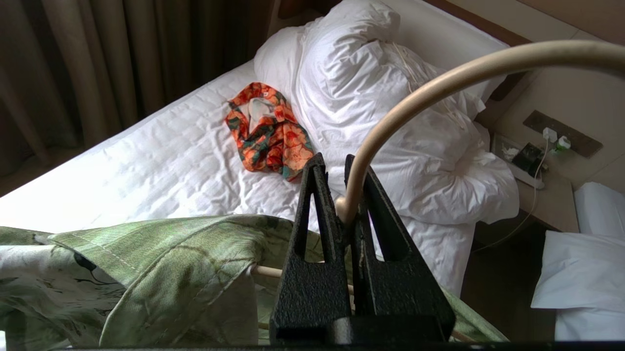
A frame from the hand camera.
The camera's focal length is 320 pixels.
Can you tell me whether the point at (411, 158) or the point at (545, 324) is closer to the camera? point at (411, 158)
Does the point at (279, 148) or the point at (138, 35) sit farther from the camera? point at (138, 35)
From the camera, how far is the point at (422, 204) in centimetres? 103.6
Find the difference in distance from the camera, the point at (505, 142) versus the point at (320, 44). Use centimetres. 60.1
